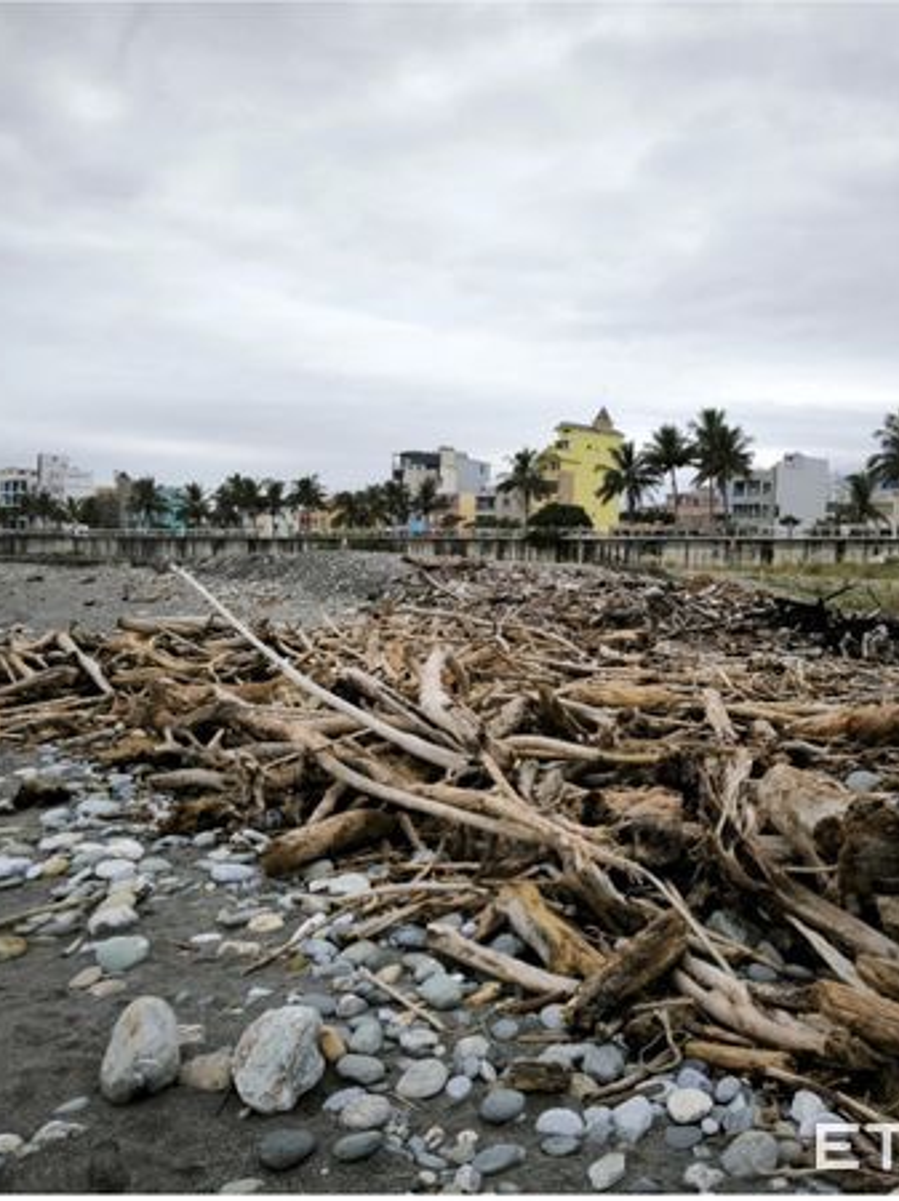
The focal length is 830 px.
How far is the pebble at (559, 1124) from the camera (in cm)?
252.5
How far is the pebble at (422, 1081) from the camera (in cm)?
273.4
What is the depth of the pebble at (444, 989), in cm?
322.7
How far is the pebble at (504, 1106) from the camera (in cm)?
258.6
